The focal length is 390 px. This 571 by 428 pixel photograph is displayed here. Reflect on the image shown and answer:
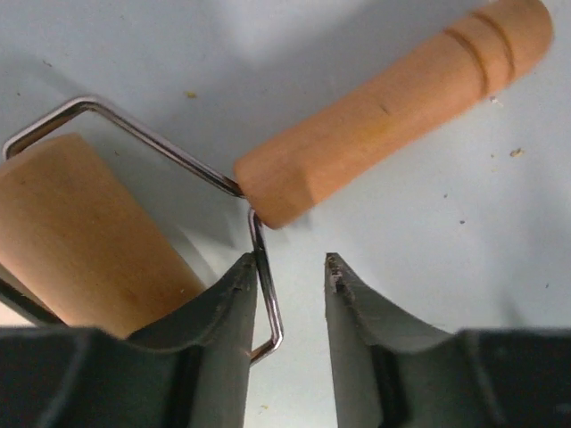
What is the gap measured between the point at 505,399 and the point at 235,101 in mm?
125

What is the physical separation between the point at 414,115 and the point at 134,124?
9.6cm

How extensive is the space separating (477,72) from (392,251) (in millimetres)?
79

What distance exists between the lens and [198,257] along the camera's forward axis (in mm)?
155

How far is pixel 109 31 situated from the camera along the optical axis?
0.123 m

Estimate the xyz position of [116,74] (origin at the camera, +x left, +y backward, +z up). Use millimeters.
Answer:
(56, -128, 46)

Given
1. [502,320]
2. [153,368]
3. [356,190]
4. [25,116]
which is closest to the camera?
[153,368]

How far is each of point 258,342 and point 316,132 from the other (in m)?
0.100

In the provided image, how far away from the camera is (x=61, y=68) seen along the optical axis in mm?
124

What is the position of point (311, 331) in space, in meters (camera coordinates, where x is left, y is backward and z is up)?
(-0.012, -0.177, -0.054)

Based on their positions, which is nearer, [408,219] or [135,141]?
[135,141]

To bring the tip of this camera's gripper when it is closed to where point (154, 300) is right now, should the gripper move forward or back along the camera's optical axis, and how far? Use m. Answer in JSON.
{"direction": "back", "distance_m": 0.031}

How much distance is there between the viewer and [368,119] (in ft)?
0.416

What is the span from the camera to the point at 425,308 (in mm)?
185

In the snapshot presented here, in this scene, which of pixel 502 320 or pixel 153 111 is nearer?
pixel 153 111

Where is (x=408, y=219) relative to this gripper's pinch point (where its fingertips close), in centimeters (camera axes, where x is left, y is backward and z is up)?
(-5.2, -1.7, 1.7)

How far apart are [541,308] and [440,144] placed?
0.376ft

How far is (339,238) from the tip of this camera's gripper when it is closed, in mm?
27

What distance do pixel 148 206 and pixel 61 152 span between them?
4.0 centimetres

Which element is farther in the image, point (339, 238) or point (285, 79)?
point (339, 238)

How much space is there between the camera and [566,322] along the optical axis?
0.207 m

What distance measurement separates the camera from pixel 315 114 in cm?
13.3

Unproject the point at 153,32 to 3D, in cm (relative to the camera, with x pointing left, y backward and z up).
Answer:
(4.3, -12.5, 5.9)

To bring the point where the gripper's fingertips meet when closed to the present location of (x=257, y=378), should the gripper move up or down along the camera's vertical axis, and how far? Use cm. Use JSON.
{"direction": "down", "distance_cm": 5.8}

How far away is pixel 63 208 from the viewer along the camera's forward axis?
0.348ft

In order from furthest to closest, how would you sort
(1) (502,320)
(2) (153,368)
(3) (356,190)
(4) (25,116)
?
(1) (502,320)
(3) (356,190)
(4) (25,116)
(2) (153,368)

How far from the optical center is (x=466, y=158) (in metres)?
0.161
